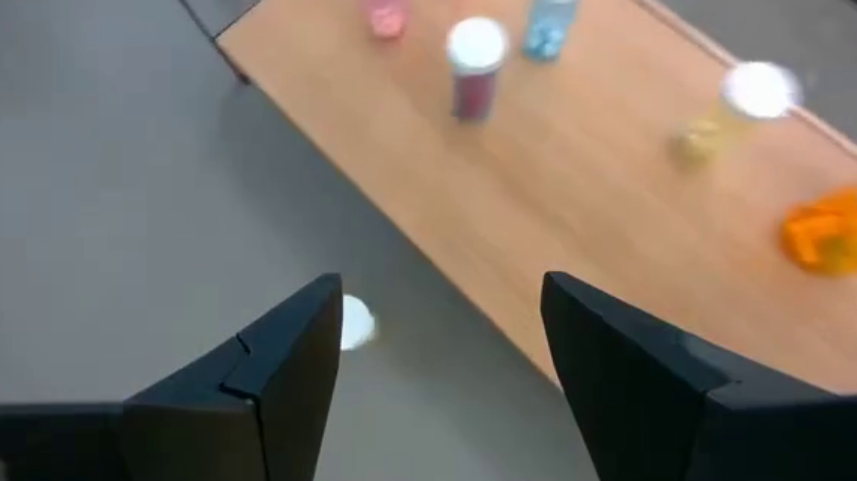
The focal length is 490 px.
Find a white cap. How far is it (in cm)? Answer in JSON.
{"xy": [478, 36], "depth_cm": 21.8}
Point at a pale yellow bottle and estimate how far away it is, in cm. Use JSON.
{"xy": [761, 86], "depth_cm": 20.1}
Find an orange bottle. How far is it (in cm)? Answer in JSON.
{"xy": [838, 227], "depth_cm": 21.7}
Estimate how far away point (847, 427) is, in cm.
4.1
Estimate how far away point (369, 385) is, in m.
0.28
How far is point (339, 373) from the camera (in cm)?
28.8
